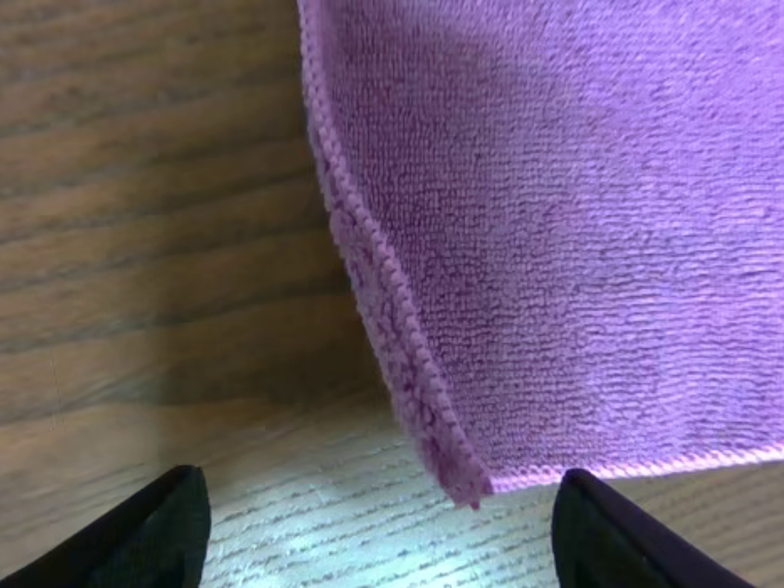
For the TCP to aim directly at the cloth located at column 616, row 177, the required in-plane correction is 55 millimeters right and 44 millimeters up.
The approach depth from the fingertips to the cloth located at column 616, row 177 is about 52 millimeters.
